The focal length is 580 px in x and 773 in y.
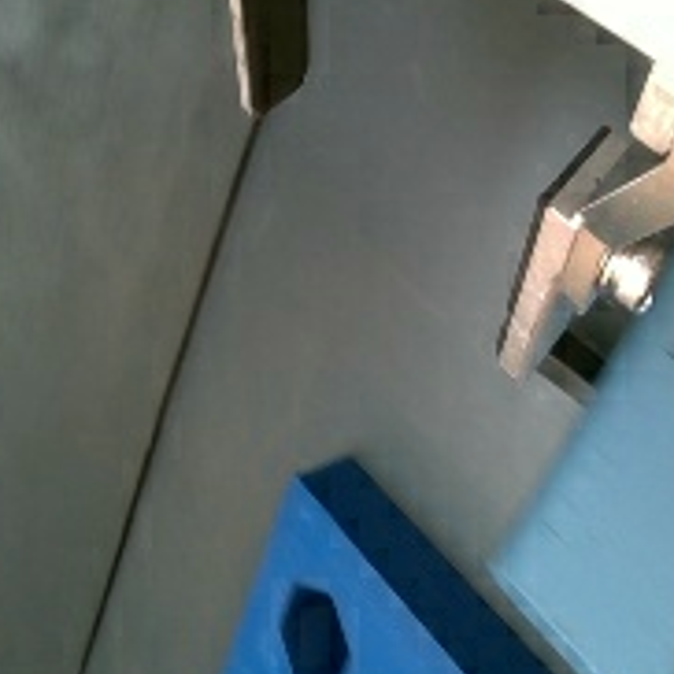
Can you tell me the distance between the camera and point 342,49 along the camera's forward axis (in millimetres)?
332

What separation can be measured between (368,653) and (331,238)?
0.169 metres

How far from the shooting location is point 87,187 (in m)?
0.360

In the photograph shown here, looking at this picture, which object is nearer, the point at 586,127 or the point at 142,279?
the point at 586,127

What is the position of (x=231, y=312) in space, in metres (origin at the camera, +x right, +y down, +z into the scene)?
(-0.070, -0.012, 0.388)

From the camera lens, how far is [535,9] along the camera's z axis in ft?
0.880

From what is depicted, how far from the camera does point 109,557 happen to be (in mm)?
456

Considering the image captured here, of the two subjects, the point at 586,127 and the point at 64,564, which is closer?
the point at 586,127

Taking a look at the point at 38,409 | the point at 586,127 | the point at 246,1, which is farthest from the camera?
the point at 38,409

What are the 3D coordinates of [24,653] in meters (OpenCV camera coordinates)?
(-0.253, 0.192, 0.475)

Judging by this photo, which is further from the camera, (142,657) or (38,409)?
(142,657)

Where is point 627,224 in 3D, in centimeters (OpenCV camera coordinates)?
(5.1, -1.5, 10.1)

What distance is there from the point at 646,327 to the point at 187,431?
1.022ft

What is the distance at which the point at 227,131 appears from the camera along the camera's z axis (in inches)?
14.21

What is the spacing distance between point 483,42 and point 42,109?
0.254 m

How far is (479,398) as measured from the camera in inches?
11.36

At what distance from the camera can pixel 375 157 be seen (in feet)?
1.052

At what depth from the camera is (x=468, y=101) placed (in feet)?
0.947

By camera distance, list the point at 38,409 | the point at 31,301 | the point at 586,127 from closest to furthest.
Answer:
the point at 586,127 < the point at 31,301 < the point at 38,409

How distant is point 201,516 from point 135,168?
182mm

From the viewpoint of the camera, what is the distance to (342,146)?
0.333 metres

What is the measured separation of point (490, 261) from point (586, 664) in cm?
15.8

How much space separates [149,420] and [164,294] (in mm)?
75
